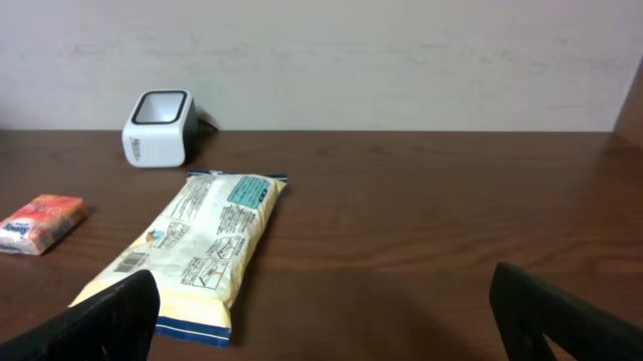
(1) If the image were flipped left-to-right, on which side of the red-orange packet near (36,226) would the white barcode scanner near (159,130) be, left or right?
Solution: Left.
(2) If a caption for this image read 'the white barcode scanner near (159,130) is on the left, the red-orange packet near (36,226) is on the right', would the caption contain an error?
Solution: Yes.
